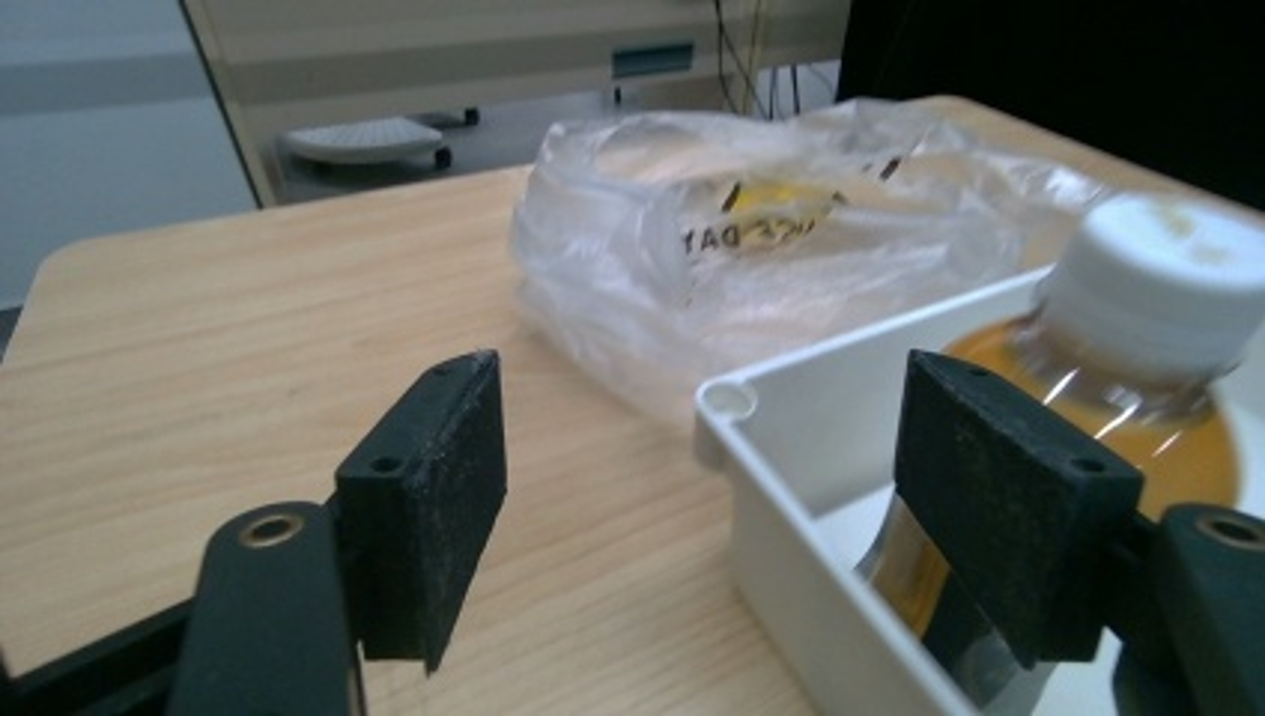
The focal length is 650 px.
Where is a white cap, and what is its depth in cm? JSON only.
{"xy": [1153, 287], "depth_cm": 10.0}
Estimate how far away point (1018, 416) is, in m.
0.078
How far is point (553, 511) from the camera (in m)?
0.262
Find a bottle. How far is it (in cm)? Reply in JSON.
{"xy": [1135, 332], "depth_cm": 10.4}
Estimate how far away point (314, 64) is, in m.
1.240
